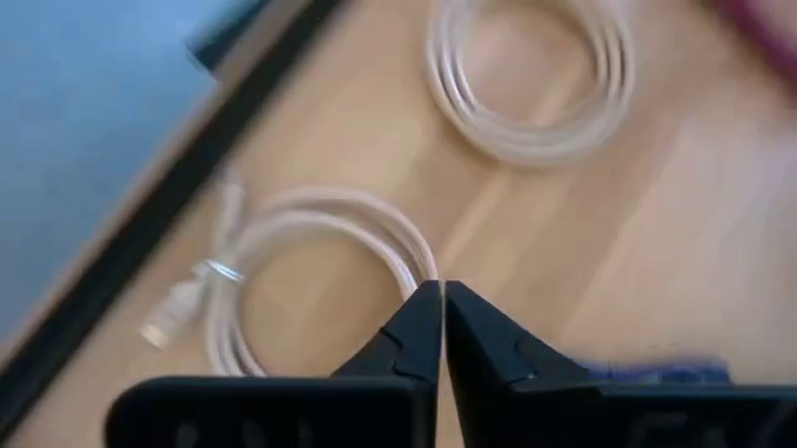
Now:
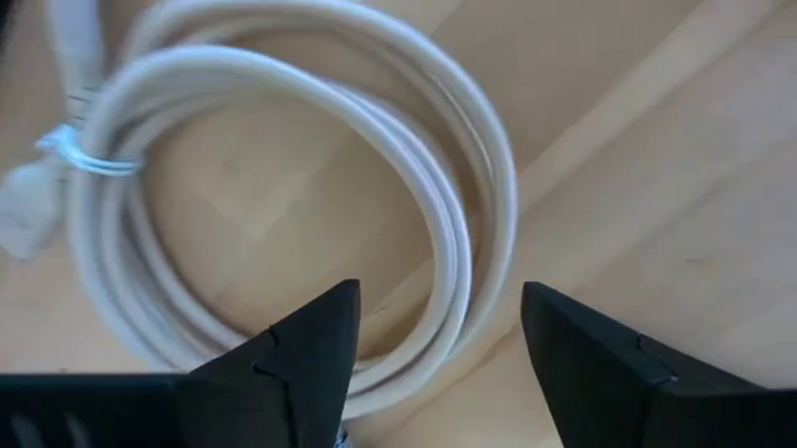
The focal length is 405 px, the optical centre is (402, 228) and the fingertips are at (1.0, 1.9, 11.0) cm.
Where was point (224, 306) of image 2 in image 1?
[270, 368]
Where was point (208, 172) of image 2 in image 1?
[277, 284]
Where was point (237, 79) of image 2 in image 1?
[307, 230]
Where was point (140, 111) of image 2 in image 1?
[259, 247]
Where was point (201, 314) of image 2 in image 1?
[260, 373]
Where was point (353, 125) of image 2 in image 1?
[367, 244]
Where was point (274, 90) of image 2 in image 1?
[327, 232]
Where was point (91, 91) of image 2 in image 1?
[227, 244]
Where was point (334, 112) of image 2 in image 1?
[358, 239]
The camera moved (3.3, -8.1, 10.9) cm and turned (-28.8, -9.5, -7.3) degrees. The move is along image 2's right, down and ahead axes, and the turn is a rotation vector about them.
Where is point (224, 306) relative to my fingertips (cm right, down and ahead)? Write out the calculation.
Match in image 1: (270, 368)
Lens distortion: small
Corrected for the turn = (270, 368) rotated by (28.8, 9.5, 7.3) degrees = (342, 145)
Disparity in y = 145 - 306 = -161 px
Pixels from centre = 145 - 228 = -83 px
Depth = (focal length * move down - pixels from centre * move ahead) / disparity = (405 * (-8.1) - (-83) * 10.9) / (-161) = (-3280.5 - (-904.7)) / (-161) = -2375.8 / (-161) = 14.8 cm
Right of the camera = (x - centre x) * depth / focal length = (224 - 402) * 14.8 / 405 = -6.5 cm
Down from the camera = (y - centre y) * depth / focal length = (306 - 228) * 14.8 / 405 = 2.9 cm
Offset = (right, down, depth) - fingertips = (-6.5, 2.9, 14.8) - (1.0, 1.9, 11.0) = (-7.5, 1.0, 3.8) cm
Between the fingers? no
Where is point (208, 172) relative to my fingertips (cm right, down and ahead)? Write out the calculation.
Match in image 1: (277, 284)
Lens distortion: small
Corrected for the turn = (277, 284) rotated by (28.8, 9.5, 7.3) degrees = (350, 62)
Disparity in x = 350 - 208 = 142 px
Pixels from centre = 350 - 402 = -52 px
Depth = (focal length * move right - pixels from centre * move ahead) / disparity = (405 * 3.3 - (-52) * 10.9) / 142 = (1336.5 - (-566.8)) / 142 = 1903.3 / 142 = 13.4 cm
Right of the camera = (x - centre x) * depth / focal length = (208 - 402) * 13.4 / 405 = -6.4 cm
Down from the camera = (y - centre y) * depth / focal length = (172 - 228) * 13.4 / 405 = -1.9 cm
Offset = (right, down, depth) - fingertips = (-6.4, -1.9, 13.4) - (1.0, 1.9, 11.0) = (-7.4, -3.8, 2.4) cm
Between the fingers? no
